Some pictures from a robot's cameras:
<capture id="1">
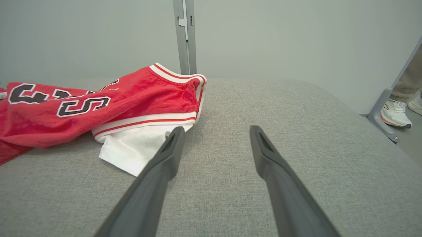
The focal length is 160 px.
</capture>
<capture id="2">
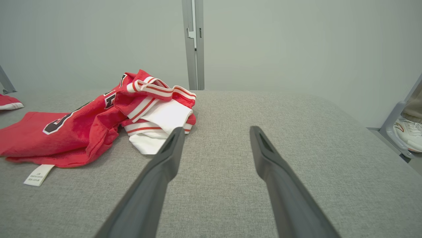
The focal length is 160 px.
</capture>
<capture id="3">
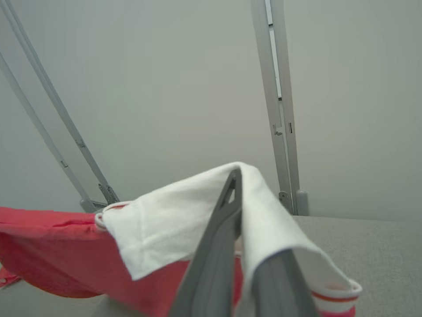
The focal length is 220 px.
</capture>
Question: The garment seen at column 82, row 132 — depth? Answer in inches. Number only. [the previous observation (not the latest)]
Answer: 9.3

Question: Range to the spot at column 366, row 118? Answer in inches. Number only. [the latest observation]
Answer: 21.6

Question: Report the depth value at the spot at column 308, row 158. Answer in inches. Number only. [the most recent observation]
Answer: 26.9

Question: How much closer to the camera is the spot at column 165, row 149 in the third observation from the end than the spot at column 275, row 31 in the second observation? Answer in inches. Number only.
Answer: 21.6

